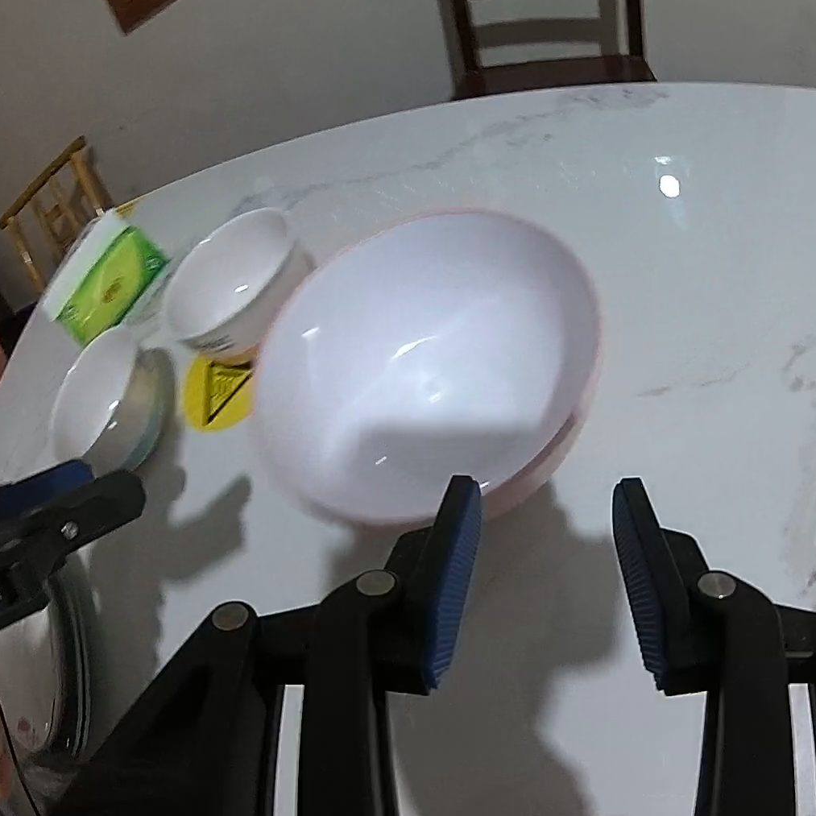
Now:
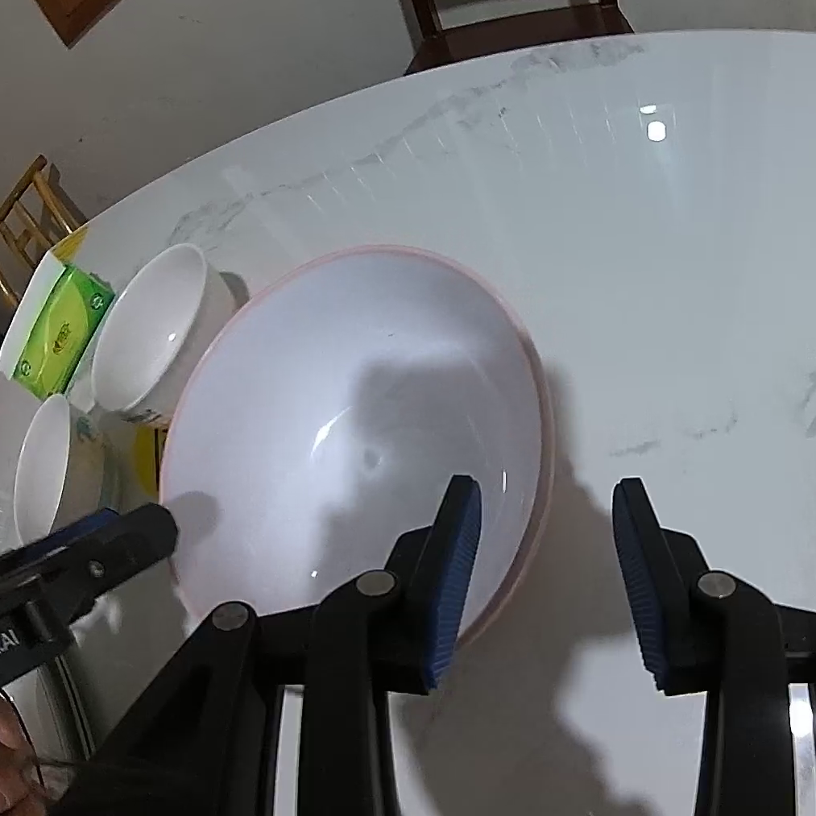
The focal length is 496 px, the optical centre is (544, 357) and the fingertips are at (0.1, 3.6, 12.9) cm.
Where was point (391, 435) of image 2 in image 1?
[449, 370]
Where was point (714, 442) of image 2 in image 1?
[713, 390]
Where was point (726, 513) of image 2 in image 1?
[722, 445]
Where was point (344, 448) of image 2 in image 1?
[409, 379]
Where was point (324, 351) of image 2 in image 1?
[404, 293]
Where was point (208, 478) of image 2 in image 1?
[286, 400]
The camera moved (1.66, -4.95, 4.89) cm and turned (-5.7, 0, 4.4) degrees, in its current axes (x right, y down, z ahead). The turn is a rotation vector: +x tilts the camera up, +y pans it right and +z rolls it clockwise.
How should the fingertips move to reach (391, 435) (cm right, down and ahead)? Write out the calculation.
Same point in image 1: (449, 370)
Lens distortion: small
With the camera's turn undone = (449, 370) rotated by (5.7, 0, -4.4) degrees = (448, 328)
Disparity in y = 328 − 435 = -107 px
Pixels from centre = 328 − 357 = -29 px
Depth = (focal length × move down − pixels from centre × move ahead) / disparity = (496 × (-4.95) − (-29) × 4.89) / (-107) = (-2455.2 − (-141.81)) / (-107) = -2313.39 / (-107) = 21.6 cm
Right of the camera ≈ -7.0 cm
Down from the camera ≈ 3.6 cm
From the fingertips = (right, down, depth) − fingertips = (-7.0, 3.6, 21.6) − (0.1, 3.6, 12.9) = (-7.1, 0.0, 8.7) cm
Between the fingers? no
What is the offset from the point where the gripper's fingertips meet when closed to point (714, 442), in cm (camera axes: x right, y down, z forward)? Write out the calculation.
Same point in image 1: (713, 390)
Lens distortion: small
With the camera's turn undone = (713, 390) rotated by (5.7, 0, -4.4) degrees = (713, 328)
Disparity in y = 328 − 442 = -114 px
Pixels from centre = 328 − 357 = -29 px
Depth = (focal length × move down − pixels from centre × move ahead) / disparity = (496 × (-4.95) − (-29) × 4.89) / (-114) = (-2455.2 − (-141.81)) / (-114) = -2313.39 / (-114) = 20.3 cm
Right of the camera ≈ 7.4 cm
Down from the camera ≈ 3.7 cm
From the fingertips = (right, down, depth) − fingertips = (7.4, 3.7, 20.3) − (0.1, 3.6, 12.9) = (7.3, 0.1, 7.4) cm
Between the fingers? no
